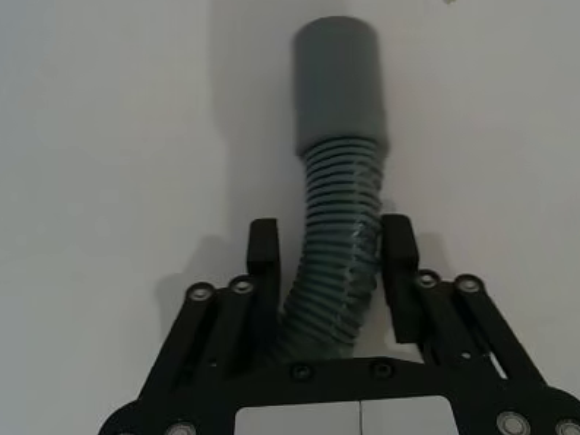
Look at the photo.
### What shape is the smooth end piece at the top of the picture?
Roughly cylindrical

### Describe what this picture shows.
A black two-fingered gripper is positioned around a ribbed, grey-green flexible hose with a smooth grey end, against a plain pale surface.

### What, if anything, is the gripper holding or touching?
A ribbed hose is between its fingers and seems to touch the right one, but it's unclear whether it is gripped.

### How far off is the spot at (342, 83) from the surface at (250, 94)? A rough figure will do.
around 3 centimetres

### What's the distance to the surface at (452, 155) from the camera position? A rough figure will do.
around 17 centimetres

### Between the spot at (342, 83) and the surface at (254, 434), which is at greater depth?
the spot at (342, 83)

